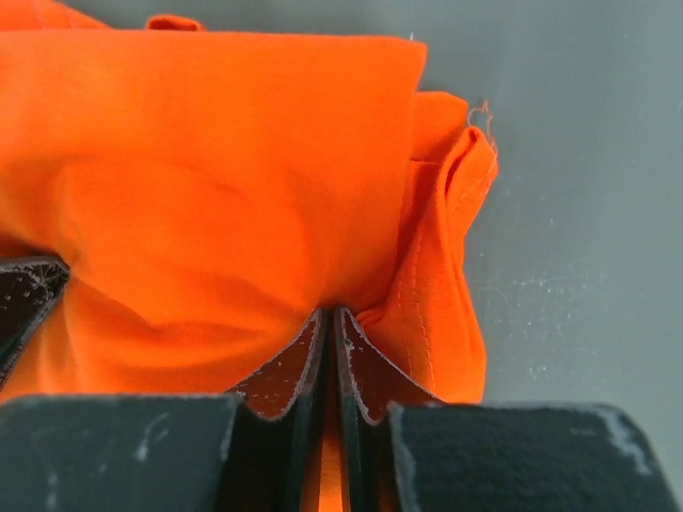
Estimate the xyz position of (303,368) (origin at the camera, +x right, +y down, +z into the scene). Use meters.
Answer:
(-0.008, 0.024, 0.090)

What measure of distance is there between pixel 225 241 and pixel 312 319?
37 millimetres

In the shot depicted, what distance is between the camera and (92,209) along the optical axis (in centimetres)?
13.1

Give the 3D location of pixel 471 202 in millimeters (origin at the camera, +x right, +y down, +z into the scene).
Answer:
(40, -18, 129)

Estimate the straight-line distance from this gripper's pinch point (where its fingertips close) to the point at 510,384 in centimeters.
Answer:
7.0

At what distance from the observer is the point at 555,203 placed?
0.135m

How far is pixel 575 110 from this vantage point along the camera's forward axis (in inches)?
5.03

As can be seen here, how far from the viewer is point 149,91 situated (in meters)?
0.120

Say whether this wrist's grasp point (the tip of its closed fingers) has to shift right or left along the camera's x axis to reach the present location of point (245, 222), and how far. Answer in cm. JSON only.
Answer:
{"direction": "left", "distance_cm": 2.6}

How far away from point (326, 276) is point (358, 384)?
0.180 ft

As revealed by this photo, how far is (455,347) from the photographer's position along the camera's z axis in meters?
0.124

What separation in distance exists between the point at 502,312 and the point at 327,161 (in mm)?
80

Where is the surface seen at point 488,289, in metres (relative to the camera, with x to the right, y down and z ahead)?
(0.051, 0.010, 0.145)

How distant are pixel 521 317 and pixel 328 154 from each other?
8.7 centimetres

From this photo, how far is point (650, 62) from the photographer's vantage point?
0.122 meters

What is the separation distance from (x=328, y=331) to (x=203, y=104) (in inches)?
2.97

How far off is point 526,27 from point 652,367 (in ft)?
0.393

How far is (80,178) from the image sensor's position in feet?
0.428

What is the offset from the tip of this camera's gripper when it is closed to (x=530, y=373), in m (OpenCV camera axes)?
(0.072, 0.021, 0.001)

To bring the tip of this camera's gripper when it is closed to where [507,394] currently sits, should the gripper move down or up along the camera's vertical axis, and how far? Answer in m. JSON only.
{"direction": "down", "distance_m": 0.029}

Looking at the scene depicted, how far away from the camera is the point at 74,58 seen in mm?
121

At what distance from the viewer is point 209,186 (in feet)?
0.418
